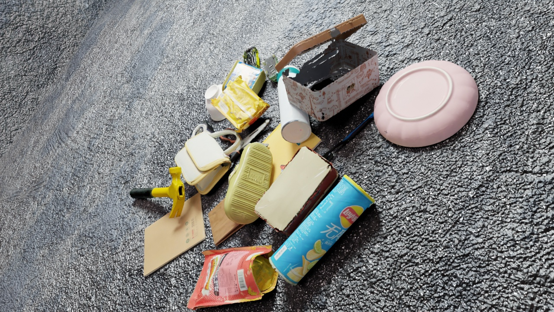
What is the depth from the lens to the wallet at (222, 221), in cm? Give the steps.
Edges: (216, 245), (243, 224)
Actual size across the view ≈ 8.0 cm
Size in pixels = √((243 − 216)² + (245 − 224)²) = 34 px
Focal length ≈ 400 px
Distance from the camera = focal length × actual size ÷ size in pixels = 400 × 8.0 ÷ 34 = 94.1 cm
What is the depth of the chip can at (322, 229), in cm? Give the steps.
Edges: (360, 187), (280, 274)
Actual size across the view ≈ 21.6 cm
Size in pixels = √((360 − 280)² + (274 − 187)²) = 118 px
Distance from the camera = focal length × actual size ÷ size in pixels = 400 × 21.6 ÷ 118 = 73.2 cm
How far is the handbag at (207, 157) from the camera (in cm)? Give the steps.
Edges: (231, 130), (189, 185)
Actual size across the view ≈ 18.0 cm
Size in pixels = √((231 − 189)² + (185 − 130)²) = 69 px
Distance from the camera = focal length × actual size ÷ size in pixels = 400 × 18.0 ÷ 69 = 104.3 cm
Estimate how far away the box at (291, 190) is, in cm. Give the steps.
Edges: (323, 157), (269, 225)
Actual size across the view ≈ 17.0 cm
Size in pixels = √((323 − 269)² + (225 − 157)²) = 87 px
Distance from the camera = focal length × actual size ÷ size in pixels = 400 × 17.0 ÷ 87 = 78.2 cm
